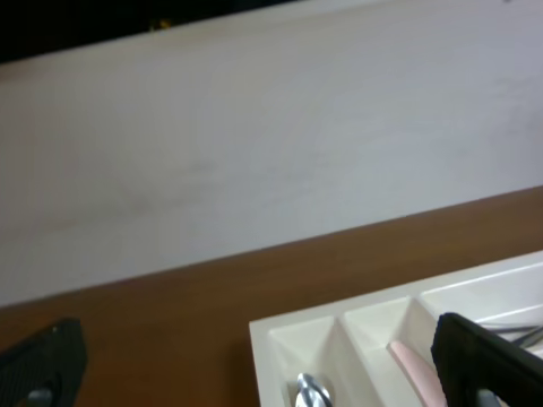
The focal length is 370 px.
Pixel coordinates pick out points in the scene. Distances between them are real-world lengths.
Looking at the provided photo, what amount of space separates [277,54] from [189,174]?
236mm

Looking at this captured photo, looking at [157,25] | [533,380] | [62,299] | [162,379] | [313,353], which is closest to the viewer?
[533,380]

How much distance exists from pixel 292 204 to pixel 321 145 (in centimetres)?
11.1

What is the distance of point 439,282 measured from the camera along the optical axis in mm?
393

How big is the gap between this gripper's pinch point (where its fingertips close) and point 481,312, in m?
0.383

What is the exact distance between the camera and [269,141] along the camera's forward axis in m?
0.604

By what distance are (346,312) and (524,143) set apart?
512 millimetres

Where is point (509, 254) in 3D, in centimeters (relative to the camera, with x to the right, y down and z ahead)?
(32.0, 6.9, 49.7)

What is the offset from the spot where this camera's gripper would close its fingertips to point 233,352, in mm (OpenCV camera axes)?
(-40, 137, 326)

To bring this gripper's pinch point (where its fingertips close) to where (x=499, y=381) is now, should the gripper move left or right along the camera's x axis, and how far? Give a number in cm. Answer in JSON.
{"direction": "right", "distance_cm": 4.8}

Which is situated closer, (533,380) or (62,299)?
(533,380)

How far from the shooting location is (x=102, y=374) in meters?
0.424

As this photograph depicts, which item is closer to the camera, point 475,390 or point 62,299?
point 475,390

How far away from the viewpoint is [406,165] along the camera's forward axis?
0.642 metres

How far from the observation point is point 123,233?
0.615 meters

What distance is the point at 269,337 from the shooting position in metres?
0.367

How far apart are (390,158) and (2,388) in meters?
0.634

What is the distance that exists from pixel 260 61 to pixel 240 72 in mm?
36

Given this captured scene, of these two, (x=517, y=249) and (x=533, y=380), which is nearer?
(x=533, y=380)

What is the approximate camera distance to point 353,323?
0.377 metres

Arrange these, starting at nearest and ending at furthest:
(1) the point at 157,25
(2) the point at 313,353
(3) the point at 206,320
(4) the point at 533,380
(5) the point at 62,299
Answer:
(4) the point at 533,380, (2) the point at 313,353, (3) the point at 206,320, (1) the point at 157,25, (5) the point at 62,299

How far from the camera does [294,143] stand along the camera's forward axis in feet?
1.998

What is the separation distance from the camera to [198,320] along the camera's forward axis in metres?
0.491

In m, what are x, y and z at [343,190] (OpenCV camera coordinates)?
(0.124, -0.022, 0.641)

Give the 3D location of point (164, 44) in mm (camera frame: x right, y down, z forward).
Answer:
(-162, -240, 549)

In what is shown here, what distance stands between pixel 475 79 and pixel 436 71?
72mm

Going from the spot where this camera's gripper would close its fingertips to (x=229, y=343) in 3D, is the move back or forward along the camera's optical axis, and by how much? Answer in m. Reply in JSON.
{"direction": "forward", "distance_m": 0.341}
